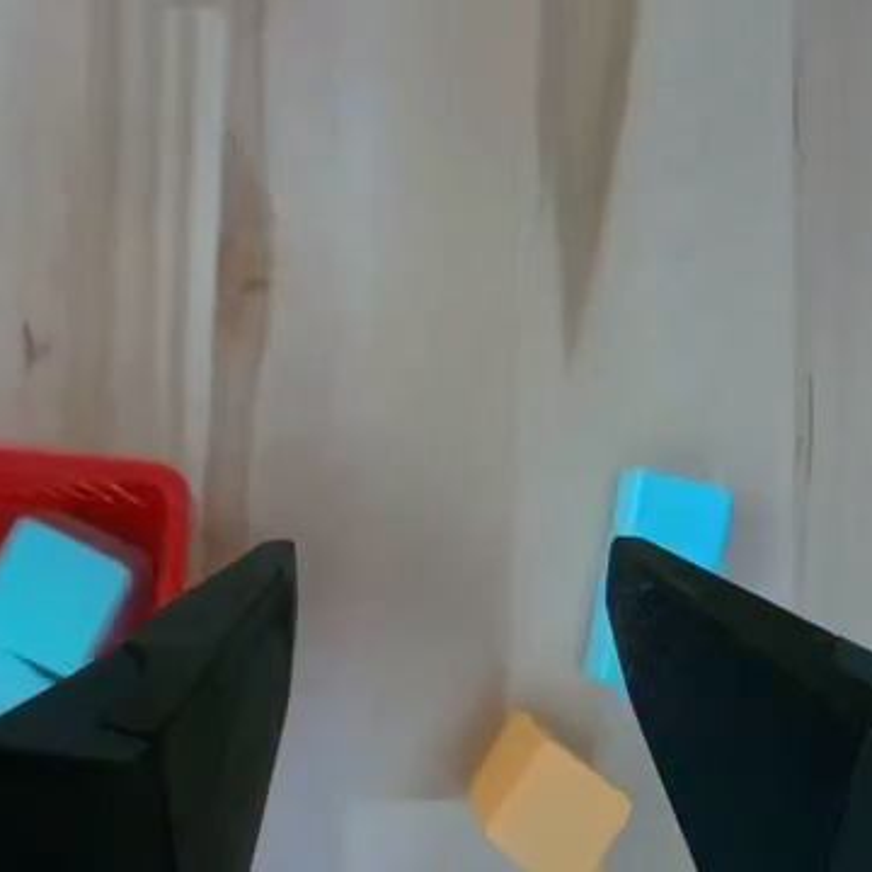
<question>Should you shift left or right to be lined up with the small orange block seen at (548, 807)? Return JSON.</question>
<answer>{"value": "right"}</answer>
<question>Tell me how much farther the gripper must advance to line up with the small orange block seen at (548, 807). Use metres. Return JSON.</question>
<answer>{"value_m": 0.059}</answer>
